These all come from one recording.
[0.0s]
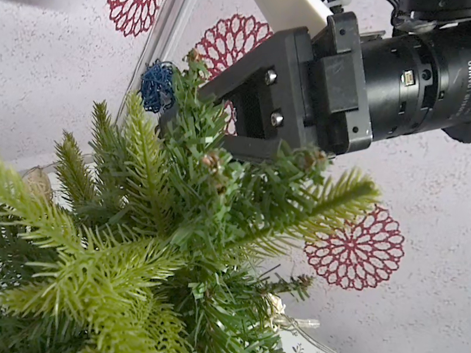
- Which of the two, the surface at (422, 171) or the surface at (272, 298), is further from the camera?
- the surface at (422, 171)
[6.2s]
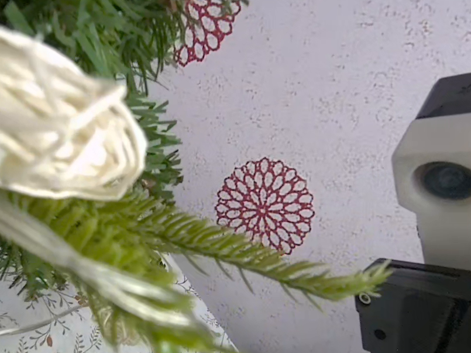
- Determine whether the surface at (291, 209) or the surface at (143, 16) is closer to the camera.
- the surface at (143, 16)
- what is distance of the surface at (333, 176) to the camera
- 69.2 cm
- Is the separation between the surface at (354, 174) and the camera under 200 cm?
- yes
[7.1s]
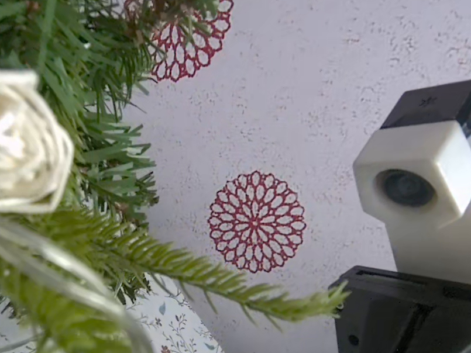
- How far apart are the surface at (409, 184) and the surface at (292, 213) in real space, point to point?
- 55.6 cm
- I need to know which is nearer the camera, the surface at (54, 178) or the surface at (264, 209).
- the surface at (54, 178)
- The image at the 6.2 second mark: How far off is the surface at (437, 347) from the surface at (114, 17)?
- 15.5 cm
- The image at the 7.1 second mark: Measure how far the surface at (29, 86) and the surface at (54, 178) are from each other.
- 1.5 cm
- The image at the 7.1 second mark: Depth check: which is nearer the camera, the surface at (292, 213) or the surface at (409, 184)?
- the surface at (409, 184)
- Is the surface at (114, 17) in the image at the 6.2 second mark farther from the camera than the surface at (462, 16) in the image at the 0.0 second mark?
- no
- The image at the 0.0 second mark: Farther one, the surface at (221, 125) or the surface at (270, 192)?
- the surface at (221, 125)
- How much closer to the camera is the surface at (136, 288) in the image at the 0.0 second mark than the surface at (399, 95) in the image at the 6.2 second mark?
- 50.1 cm
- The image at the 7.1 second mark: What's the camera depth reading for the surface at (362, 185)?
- 16.5 cm
